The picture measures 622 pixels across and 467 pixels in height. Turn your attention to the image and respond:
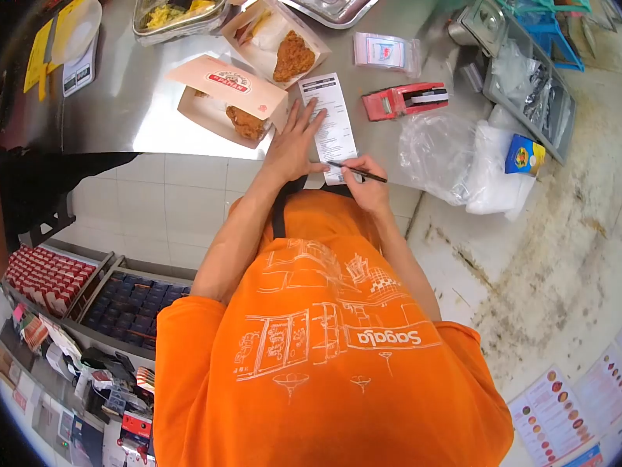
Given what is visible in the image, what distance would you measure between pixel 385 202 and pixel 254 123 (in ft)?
0.906

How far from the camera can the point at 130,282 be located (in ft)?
4.148

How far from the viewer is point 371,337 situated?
0.223 meters

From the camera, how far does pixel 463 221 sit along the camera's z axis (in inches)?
40.24

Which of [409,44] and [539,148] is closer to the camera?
[409,44]

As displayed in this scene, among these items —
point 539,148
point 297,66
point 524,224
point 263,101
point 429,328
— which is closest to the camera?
point 429,328

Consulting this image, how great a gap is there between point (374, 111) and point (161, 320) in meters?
0.508

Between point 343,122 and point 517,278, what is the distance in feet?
2.851

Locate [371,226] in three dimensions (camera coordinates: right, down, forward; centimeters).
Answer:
(12.3, -1.5, 47.7)

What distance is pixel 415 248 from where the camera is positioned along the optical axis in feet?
4.675

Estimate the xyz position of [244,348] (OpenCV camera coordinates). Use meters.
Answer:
(-0.065, 0.109, 0.203)

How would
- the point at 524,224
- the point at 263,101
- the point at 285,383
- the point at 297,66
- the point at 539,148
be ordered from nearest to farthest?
the point at 285,383
the point at 263,101
the point at 297,66
the point at 539,148
the point at 524,224

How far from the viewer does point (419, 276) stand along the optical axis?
38.8 centimetres

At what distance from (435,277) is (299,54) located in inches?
50.73

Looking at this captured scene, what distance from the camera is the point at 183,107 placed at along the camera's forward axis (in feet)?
1.089

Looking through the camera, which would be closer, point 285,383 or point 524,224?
point 285,383

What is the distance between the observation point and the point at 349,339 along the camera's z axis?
0.700ft

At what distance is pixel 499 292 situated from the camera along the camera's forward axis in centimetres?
74.2

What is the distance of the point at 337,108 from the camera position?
0.417 m

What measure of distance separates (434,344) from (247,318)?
20.4 cm

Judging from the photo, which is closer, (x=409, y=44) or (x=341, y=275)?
(x=341, y=275)

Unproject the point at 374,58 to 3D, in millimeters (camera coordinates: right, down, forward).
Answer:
(115, -334, 351)

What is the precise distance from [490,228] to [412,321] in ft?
3.029
